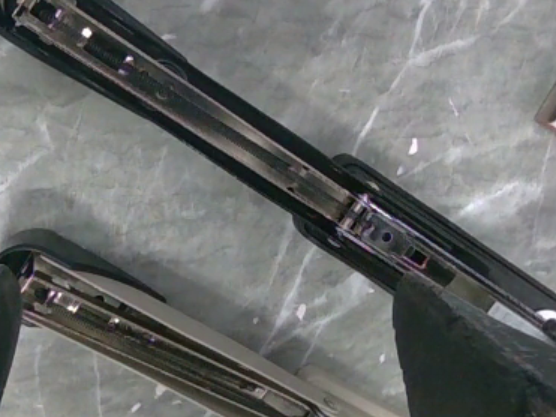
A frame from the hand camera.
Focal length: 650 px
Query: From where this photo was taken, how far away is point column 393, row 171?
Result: 0.268 meters
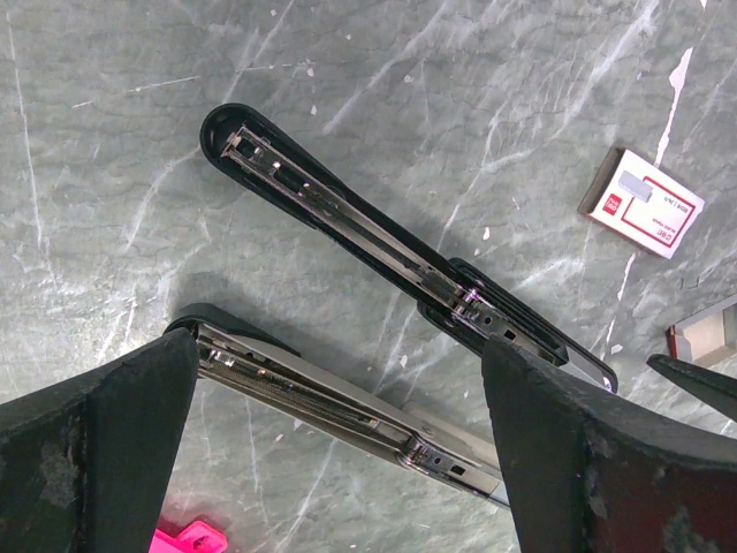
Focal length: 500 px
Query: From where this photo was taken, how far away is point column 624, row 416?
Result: 0.085 meters
